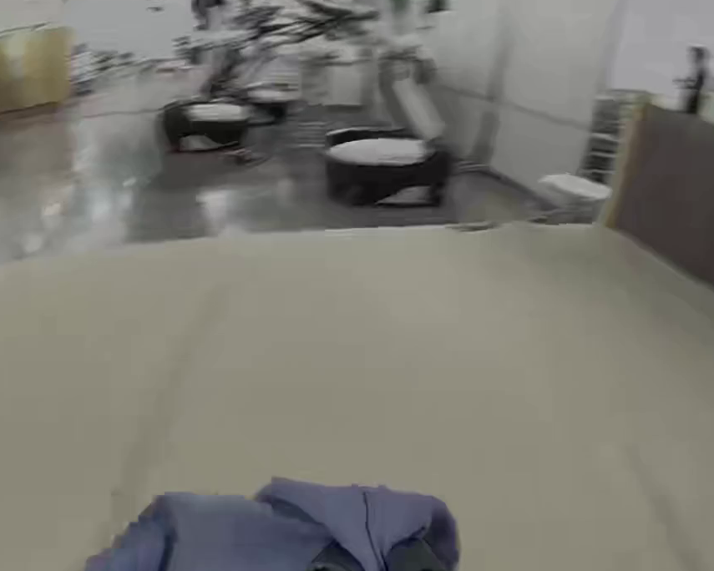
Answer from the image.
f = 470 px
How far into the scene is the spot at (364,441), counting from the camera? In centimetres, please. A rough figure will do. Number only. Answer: 44
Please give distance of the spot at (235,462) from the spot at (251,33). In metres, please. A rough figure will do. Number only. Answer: 3.51
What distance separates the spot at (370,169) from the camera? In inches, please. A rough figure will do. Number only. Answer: 93
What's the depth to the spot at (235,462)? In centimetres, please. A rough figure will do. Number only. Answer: 40
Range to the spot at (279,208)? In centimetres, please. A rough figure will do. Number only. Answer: 248
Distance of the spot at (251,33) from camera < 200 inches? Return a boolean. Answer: True
